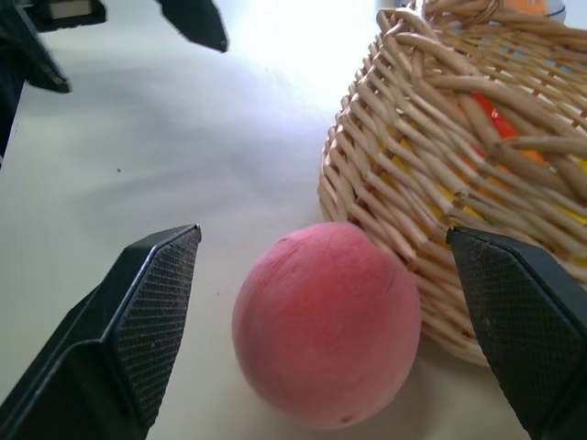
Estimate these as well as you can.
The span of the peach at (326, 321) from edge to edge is 6.3cm.
